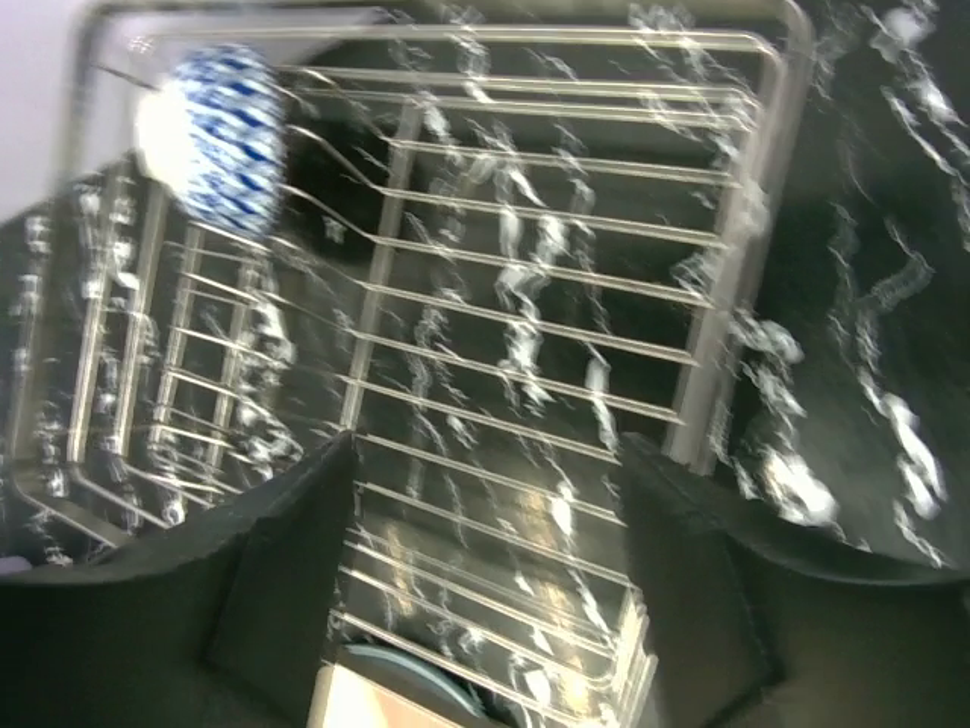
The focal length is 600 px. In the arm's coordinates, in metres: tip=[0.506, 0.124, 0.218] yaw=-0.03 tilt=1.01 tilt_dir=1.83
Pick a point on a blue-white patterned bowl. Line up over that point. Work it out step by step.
Blue-white patterned bowl: at (209, 128)
Spot straight below the gripper: (640, 428)
Gap right in the image: about -0.199 m
Gap up in the image: about 0.164 m
Image right, in the arm's axes = (cos(yaw), sin(yaw)) = (cos(-0.03), sin(-0.03)) = (1.000, -0.030)
Image up, in the arm's axes = (-sin(yaw), cos(yaw)) = (0.030, 1.000)
Move = gap right * image right + gap up * image up = -0.199 * (1.000, -0.030) + 0.164 * (0.030, 1.000) = (-0.194, 0.170) m
New position = tip + move = (0.506, 0.124) + (-0.194, 0.170) = (0.312, 0.294) m
Length of the move = sqrt((-0.194)^2 + 0.170^2) = 0.258 m
Already lined up (within 0.02 m)? 0.258 >= 0.02, so no
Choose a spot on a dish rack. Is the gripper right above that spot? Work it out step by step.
Dish rack: at (531, 302)
Spot straight below the gripper: (640, 428)
Gap right in the image: about -0.061 m
Gap up in the image: about 0.076 m
Image right, in the arm's axes = (cos(yaw), sin(yaw)) = (cos(-0.03), sin(-0.03)) = (1.000, -0.030)
Image up, in the arm's axes = (-sin(yaw), cos(yaw)) = (0.030, 1.000)
Move = gap right * image right + gap up * image up = -0.061 * (1.000, -0.030) + 0.076 * (0.030, 1.000) = (-0.059, 0.078) m
New position = tip + move = (0.506, 0.124) + (-0.059, 0.078) = (0.447, 0.202) m
Length of the move = sqrt((-0.059)^2 + 0.078^2) = 0.098 m
Lined up (within 0.02 m)? 0.098 >= 0.02, so no
